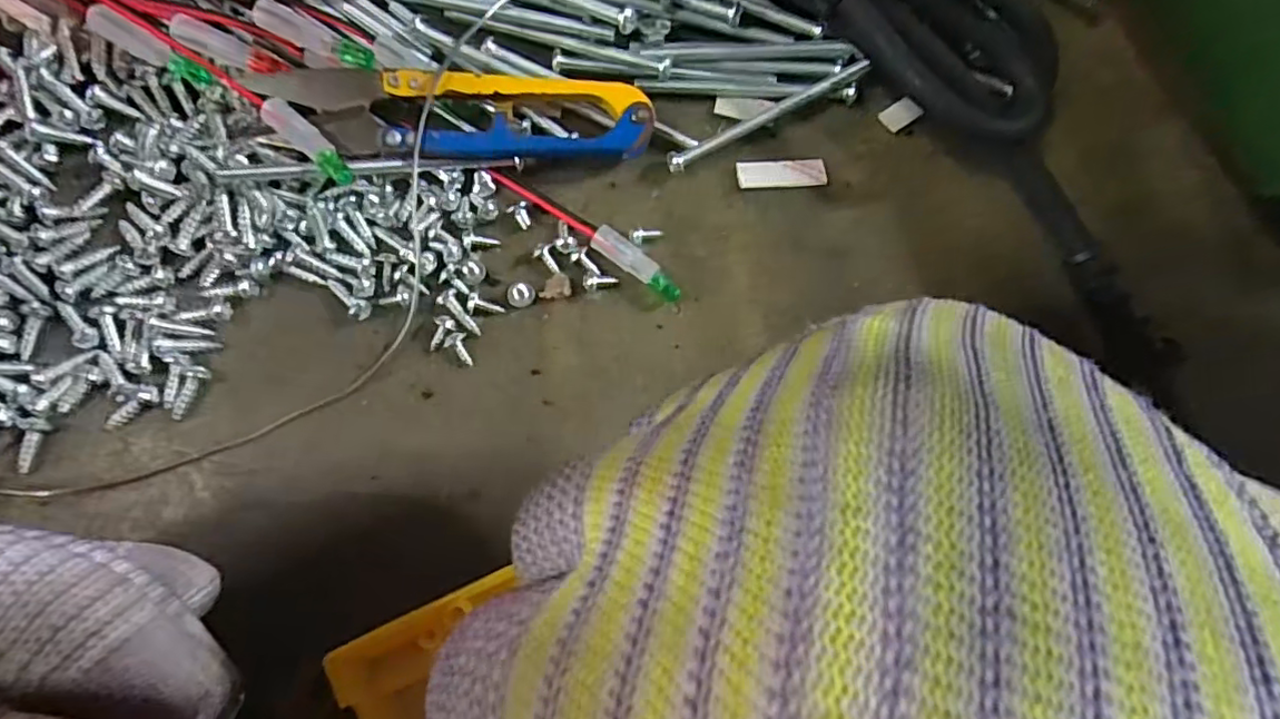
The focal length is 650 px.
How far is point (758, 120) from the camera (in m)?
0.17
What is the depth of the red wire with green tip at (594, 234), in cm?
17.1
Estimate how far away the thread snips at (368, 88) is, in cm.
16.6
